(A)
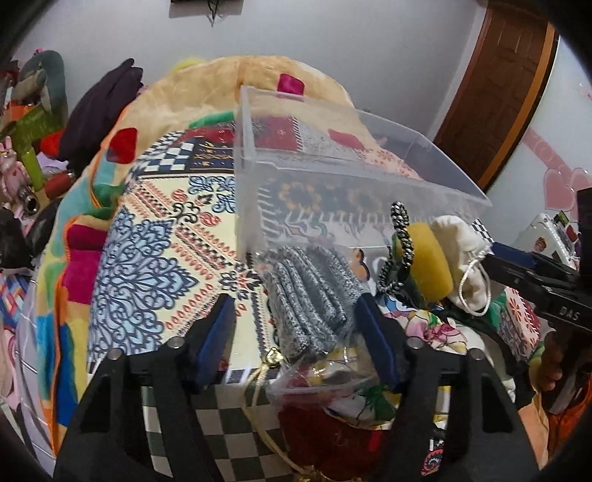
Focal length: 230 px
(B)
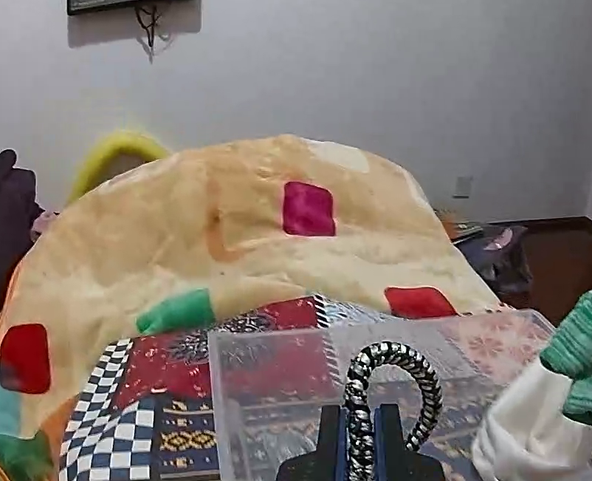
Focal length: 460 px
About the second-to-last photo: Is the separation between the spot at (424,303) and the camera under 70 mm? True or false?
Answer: False.
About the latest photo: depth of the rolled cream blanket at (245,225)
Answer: 666 mm.
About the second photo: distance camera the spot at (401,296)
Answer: 584 mm.
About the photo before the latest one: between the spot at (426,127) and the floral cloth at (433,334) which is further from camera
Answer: The spot at (426,127).
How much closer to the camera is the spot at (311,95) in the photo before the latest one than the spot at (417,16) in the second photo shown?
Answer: 859 mm.
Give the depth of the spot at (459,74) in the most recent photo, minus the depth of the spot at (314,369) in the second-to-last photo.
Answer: 1483 mm.
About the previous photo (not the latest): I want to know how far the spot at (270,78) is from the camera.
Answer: 508 mm.
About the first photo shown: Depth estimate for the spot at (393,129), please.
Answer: 264 mm.
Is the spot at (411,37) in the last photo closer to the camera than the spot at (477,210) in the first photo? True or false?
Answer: False.
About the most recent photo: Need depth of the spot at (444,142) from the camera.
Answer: 1688 mm.
